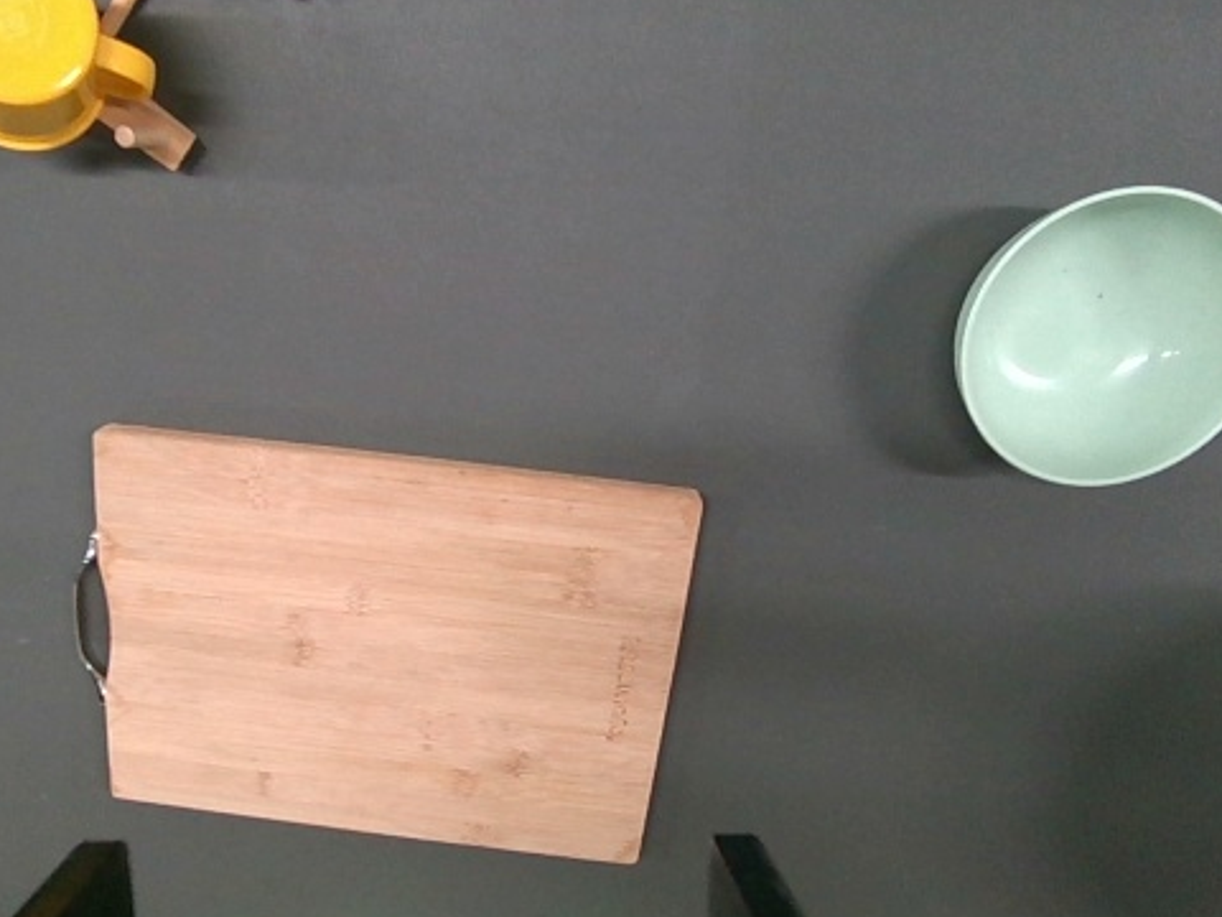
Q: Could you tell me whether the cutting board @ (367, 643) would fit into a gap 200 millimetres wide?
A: No.
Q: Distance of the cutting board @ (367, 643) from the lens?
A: 56.8 centimetres.
